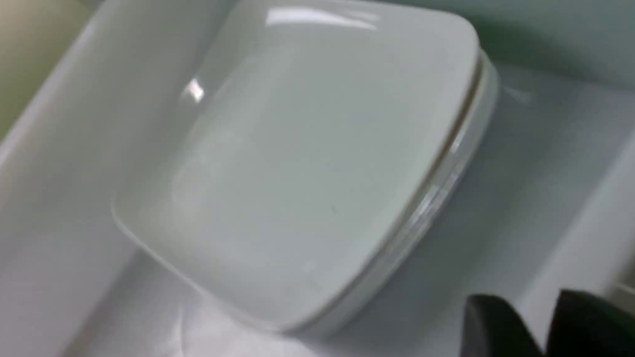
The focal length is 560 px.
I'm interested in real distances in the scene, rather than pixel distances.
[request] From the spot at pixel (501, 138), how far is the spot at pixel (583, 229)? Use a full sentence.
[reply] The distance of the spot at pixel (501, 138) from the spot at pixel (583, 229) is about 0.193 m.
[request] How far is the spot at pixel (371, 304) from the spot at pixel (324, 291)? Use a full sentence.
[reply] The segment joining the spot at pixel (371, 304) and the spot at pixel (324, 291) has a length of 0.049 m.
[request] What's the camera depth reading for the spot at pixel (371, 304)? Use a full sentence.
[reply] The camera sees the spot at pixel (371, 304) at a depth of 0.361 m.
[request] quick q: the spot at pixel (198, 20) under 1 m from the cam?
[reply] Yes.
